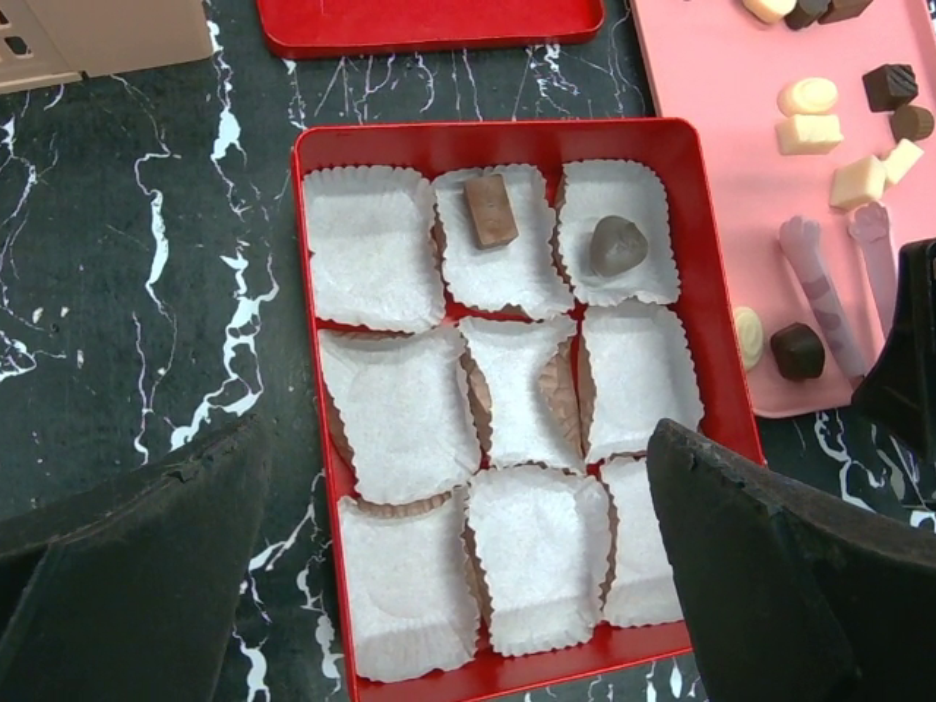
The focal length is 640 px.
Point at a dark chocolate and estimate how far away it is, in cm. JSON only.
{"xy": [489, 204], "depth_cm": 33.0}
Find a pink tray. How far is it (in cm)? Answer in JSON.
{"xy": [726, 59], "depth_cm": 39.9}
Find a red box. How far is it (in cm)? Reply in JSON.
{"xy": [438, 149], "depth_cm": 31.3}
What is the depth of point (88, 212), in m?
0.308
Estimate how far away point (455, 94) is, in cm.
35.9
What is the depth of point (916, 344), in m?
0.280
